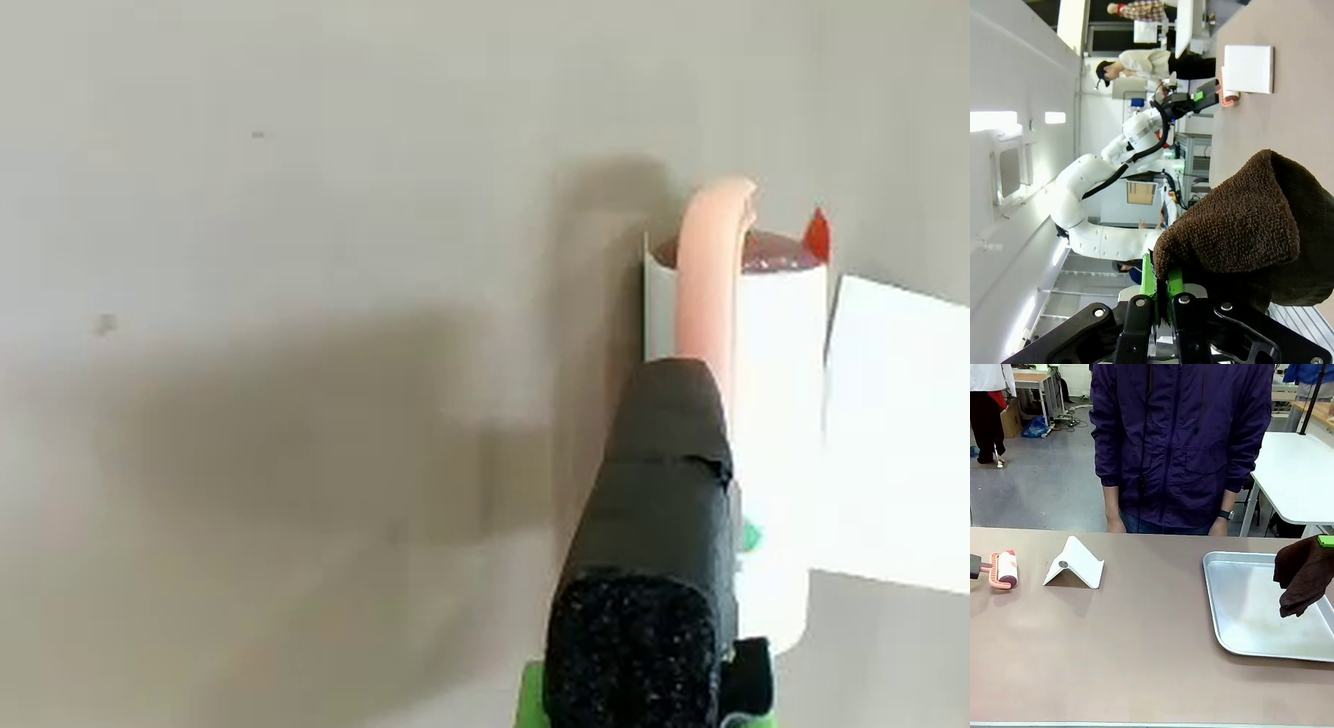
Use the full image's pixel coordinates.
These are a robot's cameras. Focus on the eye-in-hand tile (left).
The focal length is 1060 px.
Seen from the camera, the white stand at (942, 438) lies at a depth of 35.3 centimeters.
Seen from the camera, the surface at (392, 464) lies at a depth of 21.1 centimeters.
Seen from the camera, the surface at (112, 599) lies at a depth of 16.6 centimeters.
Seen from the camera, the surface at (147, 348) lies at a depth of 16.6 centimeters.
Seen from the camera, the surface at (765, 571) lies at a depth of 25.9 centimeters.
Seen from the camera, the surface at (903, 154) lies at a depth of 38.5 centimeters.
